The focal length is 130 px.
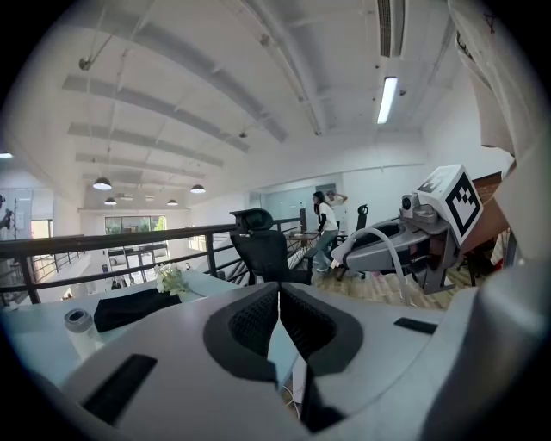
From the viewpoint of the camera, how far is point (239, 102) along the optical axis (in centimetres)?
218.5

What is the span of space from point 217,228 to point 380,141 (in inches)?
169.56

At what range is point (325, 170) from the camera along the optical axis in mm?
3451

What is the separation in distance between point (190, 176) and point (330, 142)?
579.4 centimetres

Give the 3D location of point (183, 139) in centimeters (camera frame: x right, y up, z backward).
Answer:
(-301.9, 252.4, -323.6)

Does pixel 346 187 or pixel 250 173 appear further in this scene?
pixel 250 173

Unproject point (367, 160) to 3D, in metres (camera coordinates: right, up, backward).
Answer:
(2.380, 1.536, -2.919)

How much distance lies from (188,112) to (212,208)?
13.216ft

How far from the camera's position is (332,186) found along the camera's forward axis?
493.3 cm

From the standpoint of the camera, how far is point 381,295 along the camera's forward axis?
4.092 feet

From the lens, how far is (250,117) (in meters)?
2.915

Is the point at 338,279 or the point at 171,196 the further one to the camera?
the point at 171,196

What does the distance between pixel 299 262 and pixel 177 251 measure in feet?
19.632

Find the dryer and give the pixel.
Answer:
(78,326)

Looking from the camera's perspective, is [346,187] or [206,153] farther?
[206,153]

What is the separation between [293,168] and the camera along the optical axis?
152.60 inches

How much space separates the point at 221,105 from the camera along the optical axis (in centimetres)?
237.3

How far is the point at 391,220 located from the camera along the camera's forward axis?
168mm
